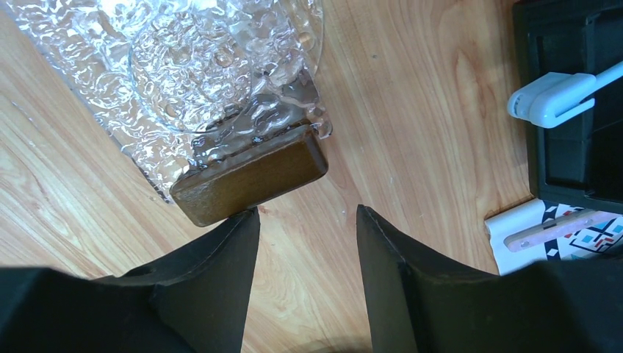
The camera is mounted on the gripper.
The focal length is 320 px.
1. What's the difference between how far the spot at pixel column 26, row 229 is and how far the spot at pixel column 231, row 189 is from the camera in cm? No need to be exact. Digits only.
10
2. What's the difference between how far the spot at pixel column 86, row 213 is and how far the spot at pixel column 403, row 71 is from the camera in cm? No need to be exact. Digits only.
3
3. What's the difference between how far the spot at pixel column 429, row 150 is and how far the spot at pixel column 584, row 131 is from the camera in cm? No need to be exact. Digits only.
5
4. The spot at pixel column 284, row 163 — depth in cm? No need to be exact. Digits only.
11
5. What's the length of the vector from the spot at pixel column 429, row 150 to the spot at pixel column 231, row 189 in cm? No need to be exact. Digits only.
14
